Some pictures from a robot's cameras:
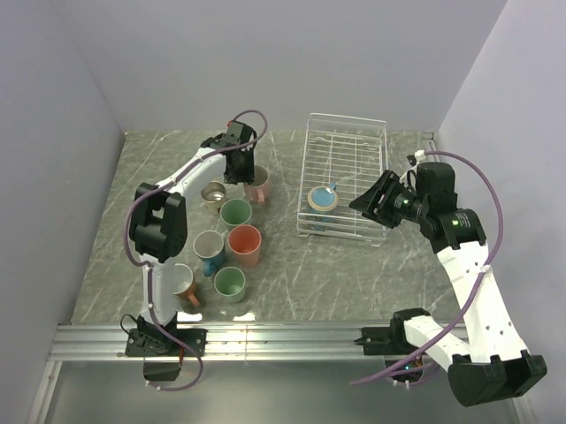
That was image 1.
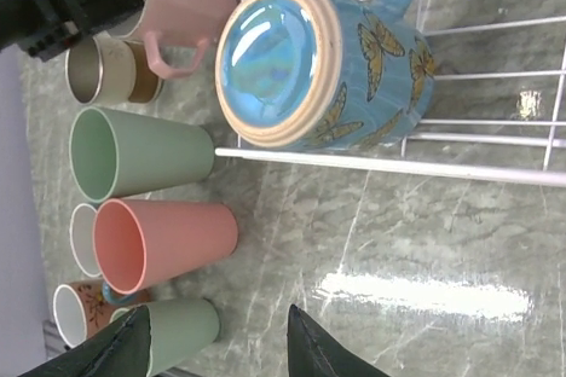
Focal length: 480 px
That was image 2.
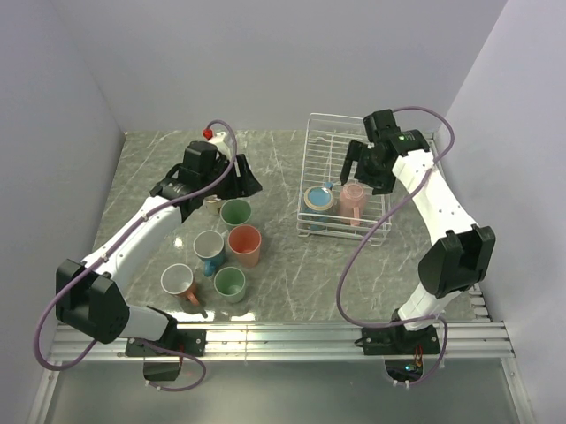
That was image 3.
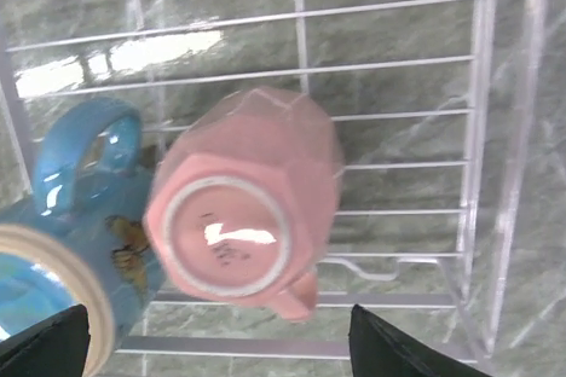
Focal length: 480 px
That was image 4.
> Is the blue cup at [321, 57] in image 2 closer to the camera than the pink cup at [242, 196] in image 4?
No
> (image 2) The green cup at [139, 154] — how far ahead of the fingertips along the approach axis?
About 10 inches
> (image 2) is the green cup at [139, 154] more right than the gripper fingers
No
